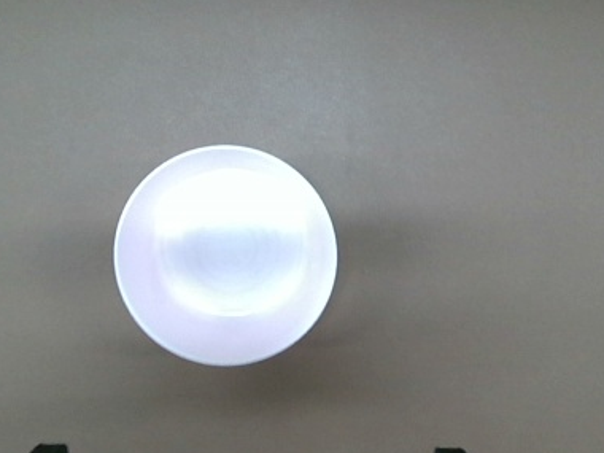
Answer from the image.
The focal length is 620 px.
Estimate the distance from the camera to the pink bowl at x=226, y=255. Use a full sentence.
Measured from the camera, the pink bowl at x=226, y=255 is 37.3 centimetres away.

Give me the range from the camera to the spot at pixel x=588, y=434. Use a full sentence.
The z-distance from the camera to the spot at pixel x=588, y=434 is 39.4 centimetres.

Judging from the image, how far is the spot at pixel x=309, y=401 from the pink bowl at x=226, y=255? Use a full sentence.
In the real scene, the spot at pixel x=309, y=401 and the pink bowl at x=226, y=255 are separated by 10.5 centimetres, point to point.

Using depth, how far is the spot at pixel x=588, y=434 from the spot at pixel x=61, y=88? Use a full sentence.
The spot at pixel x=588, y=434 and the spot at pixel x=61, y=88 are 39.1 centimetres apart.

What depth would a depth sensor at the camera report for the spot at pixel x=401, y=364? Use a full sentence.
The distance between the lens and the spot at pixel x=401, y=364 is 38.4 centimetres.

